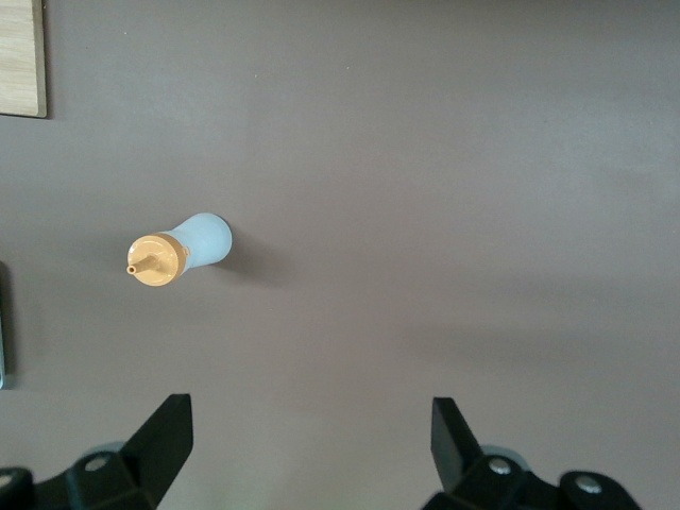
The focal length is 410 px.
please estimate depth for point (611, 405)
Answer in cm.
about 59.9 centimetres
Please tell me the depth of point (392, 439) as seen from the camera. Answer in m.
about 0.624 metres
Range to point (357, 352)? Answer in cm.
about 59.8 centimetres
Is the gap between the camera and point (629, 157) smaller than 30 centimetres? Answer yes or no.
no
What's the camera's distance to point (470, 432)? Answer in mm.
about 121 millimetres
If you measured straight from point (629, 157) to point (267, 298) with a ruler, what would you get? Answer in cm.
about 52.0 centimetres
